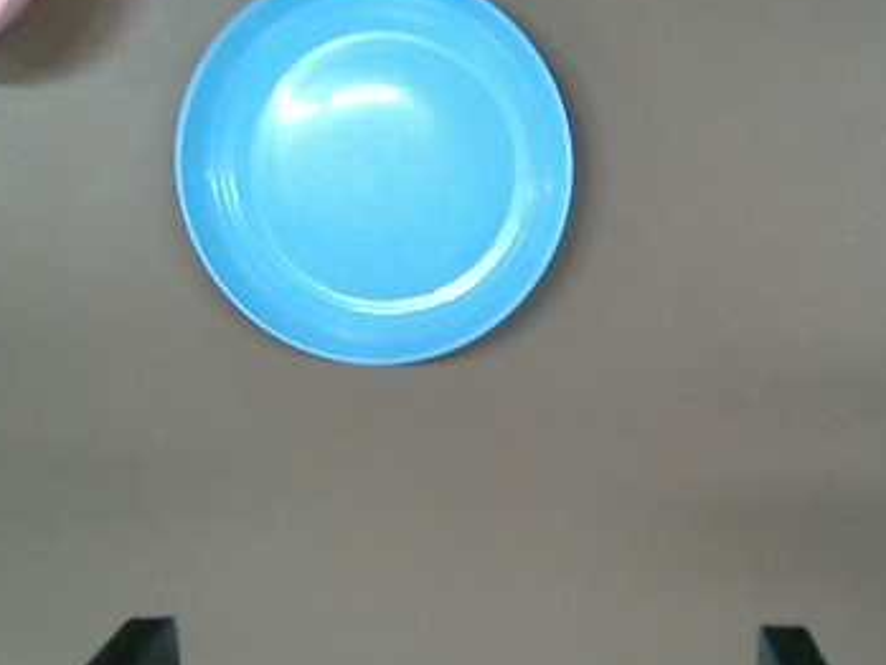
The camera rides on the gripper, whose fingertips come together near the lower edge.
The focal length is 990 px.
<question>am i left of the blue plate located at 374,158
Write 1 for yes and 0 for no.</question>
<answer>0</answer>
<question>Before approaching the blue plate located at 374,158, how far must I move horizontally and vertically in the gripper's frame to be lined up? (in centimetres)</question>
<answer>It's 7.2 cm to the left and 8.7 cm up.</answer>
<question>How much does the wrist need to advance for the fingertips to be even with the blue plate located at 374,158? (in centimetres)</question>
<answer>35.5 cm from the fingertips.</answer>
